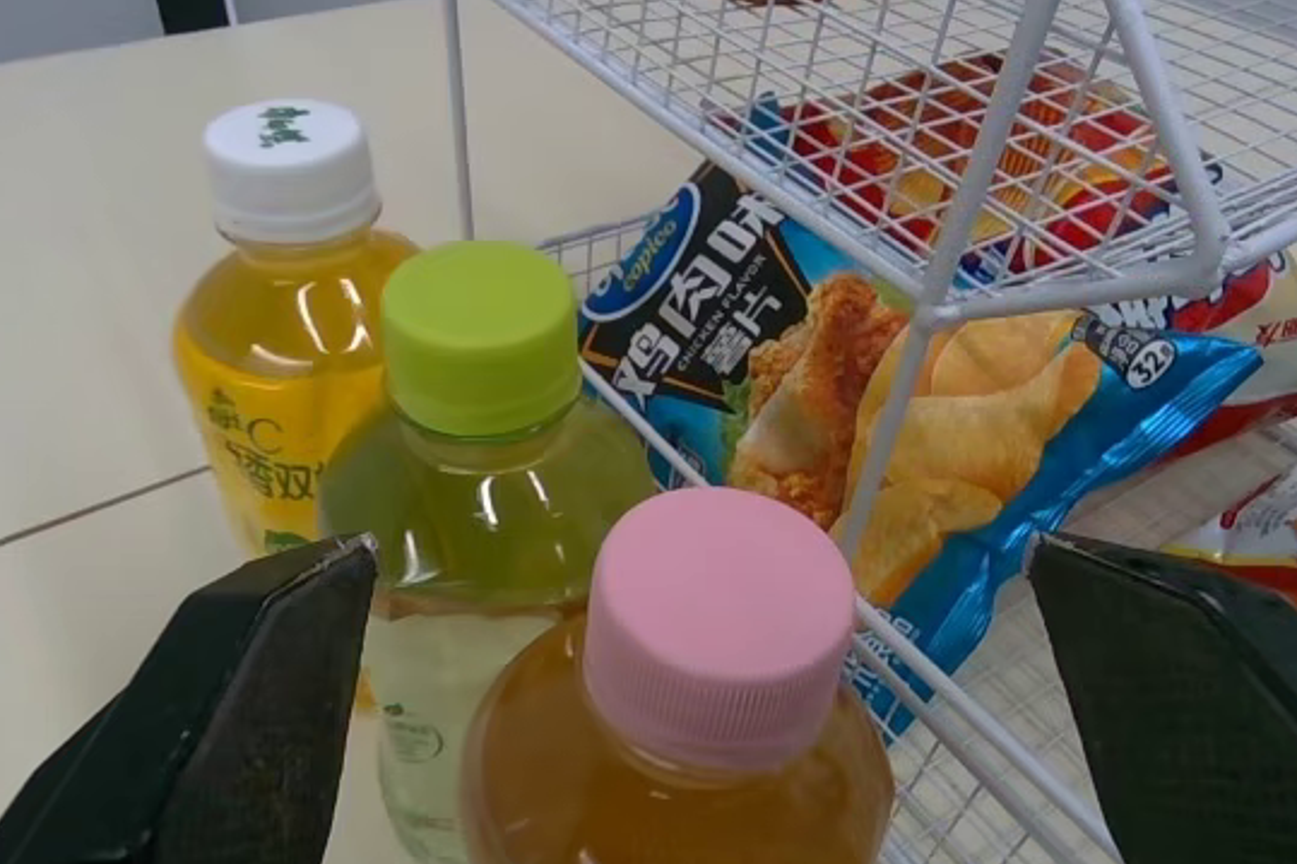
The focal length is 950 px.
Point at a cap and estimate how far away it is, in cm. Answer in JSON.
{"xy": [715, 614], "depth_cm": 10.0}
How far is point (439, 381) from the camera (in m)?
0.135
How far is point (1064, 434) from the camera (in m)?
0.226
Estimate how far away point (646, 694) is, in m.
0.099
